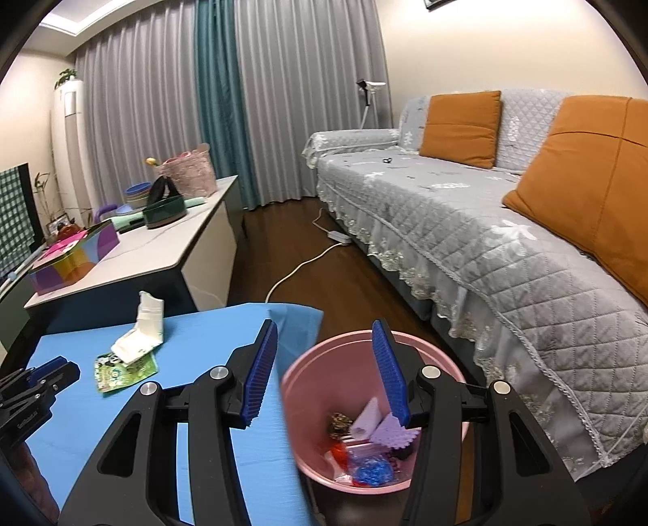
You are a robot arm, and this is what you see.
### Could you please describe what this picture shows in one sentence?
A living room with a grey quilted sofa holding orange cushions, a pink bin with rubbish in it, a blue-covered surface with crumpled wrappers, and black gripper jaws with blue tips in the foreground.

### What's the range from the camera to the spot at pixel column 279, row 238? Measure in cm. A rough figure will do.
148 centimetres

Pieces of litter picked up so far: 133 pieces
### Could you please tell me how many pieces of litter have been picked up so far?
133 pieces

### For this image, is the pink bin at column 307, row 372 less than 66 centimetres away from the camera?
yes

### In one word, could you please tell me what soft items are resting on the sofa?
Cushions

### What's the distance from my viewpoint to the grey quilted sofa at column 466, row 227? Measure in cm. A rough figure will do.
42 centimetres

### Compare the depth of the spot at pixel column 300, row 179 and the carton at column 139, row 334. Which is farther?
the spot at pixel column 300, row 179

